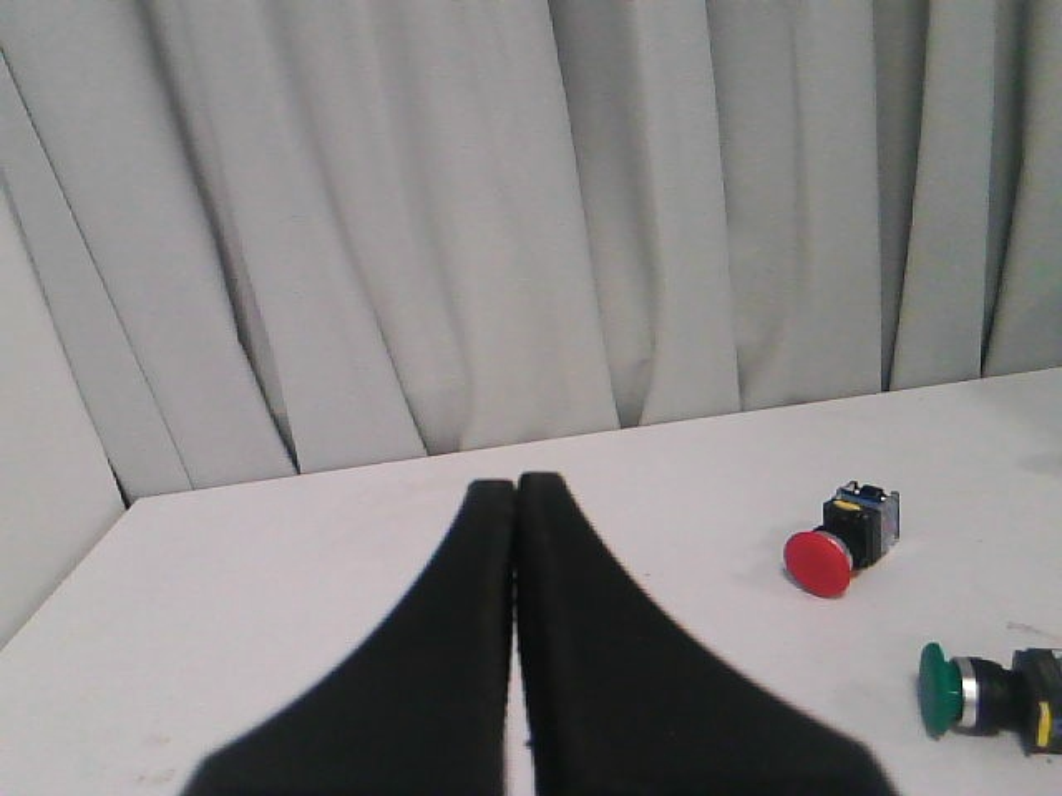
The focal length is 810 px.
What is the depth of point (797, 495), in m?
0.597
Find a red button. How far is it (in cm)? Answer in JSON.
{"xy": [817, 556], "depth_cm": 47.4}
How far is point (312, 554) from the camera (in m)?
0.609
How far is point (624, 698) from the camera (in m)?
0.068
